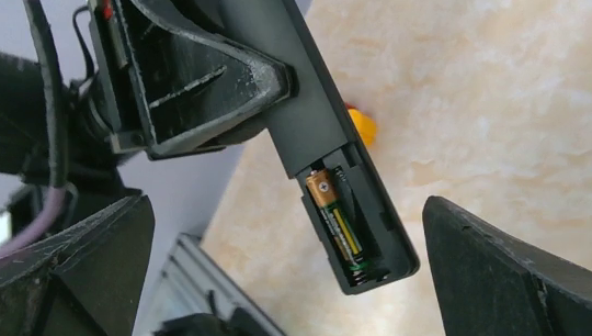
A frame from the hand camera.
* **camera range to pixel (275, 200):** 67 centimeters.
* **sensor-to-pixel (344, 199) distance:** 19 centimeters.
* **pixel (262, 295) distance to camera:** 63 centimeters.
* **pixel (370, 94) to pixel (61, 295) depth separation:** 50 centimeters.
